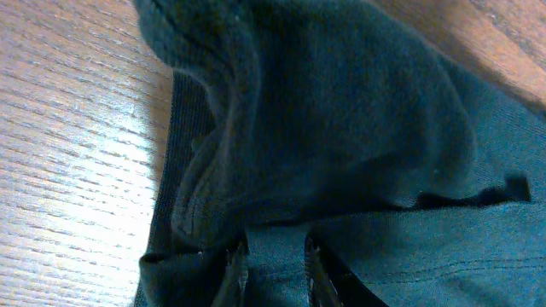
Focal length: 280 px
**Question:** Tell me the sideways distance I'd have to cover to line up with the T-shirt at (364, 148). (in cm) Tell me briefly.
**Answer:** I'd say 3 centimetres right.

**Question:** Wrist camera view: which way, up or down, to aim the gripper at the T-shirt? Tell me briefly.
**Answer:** That's a move up.

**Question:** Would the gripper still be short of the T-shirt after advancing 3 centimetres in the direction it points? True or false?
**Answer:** false

